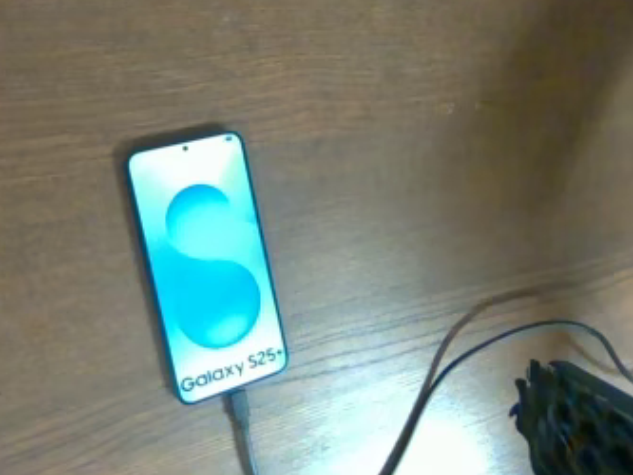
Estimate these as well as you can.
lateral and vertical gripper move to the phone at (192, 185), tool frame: Left 1.3 in, down 4.0 in.
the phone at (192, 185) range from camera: 14.8 in.
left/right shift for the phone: Left 1.3 in.
